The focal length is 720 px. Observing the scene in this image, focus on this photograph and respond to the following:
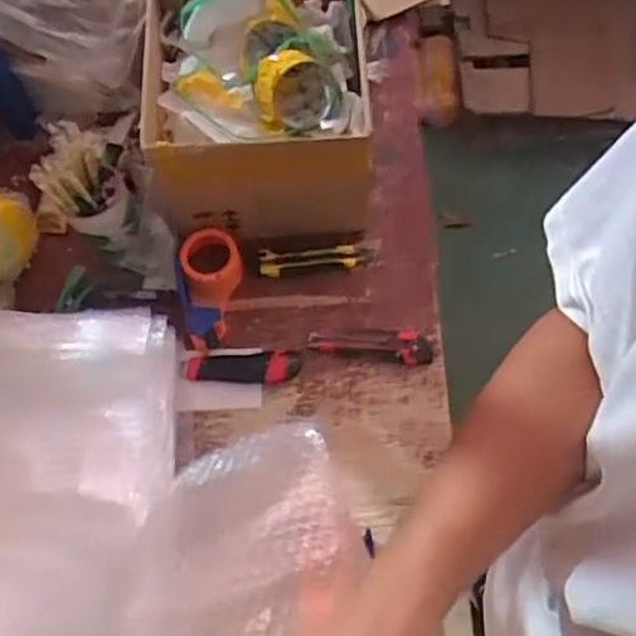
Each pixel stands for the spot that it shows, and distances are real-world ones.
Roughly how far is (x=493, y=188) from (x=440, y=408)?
1004 millimetres

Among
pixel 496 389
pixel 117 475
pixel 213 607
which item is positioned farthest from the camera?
pixel 117 475

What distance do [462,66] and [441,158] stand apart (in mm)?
282

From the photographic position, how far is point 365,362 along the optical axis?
911mm

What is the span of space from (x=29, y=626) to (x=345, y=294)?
509mm

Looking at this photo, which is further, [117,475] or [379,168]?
[379,168]

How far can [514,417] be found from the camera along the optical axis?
1.456 feet

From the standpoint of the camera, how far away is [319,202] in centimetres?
90.9

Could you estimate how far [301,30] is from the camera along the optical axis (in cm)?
85.6

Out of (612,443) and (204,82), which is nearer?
(612,443)

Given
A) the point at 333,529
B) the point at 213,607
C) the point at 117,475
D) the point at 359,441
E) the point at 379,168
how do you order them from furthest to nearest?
the point at 379,168, the point at 359,441, the point at 117,475, the point at 333,529, the point at 213,607

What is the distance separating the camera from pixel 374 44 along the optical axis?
1102 mm

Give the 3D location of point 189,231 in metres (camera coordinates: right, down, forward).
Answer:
(-0.168, -0.114, 0.940)

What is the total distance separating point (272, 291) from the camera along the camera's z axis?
95.3 cm

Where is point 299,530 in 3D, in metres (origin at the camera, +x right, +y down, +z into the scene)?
(-0.015, 0.166, 0.583)

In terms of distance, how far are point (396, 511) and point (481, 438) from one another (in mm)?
436

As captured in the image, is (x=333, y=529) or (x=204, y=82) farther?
(x=204, y=82)

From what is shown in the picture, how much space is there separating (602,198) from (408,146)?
61.8 centimetres

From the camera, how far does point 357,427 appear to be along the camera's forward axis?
2.928ft

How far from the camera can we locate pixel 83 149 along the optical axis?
0.808 m

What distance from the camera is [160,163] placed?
2.563 feet

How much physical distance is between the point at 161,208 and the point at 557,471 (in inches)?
23.68

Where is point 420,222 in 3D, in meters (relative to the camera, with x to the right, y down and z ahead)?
(0.144, -0.136, 1.018)
